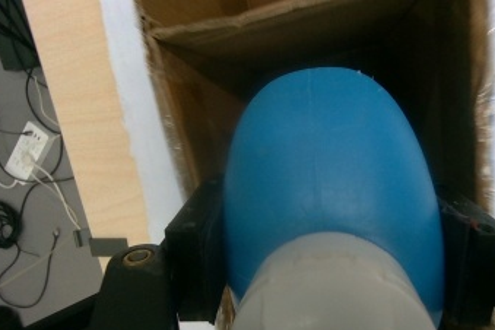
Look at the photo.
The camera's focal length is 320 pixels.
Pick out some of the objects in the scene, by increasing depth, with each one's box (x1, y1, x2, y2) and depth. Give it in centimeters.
- cardboard box: [139, 0, 489, 206], 16.7 cm
- white power strip: [6, 121, 55, 180], 116.0 cm

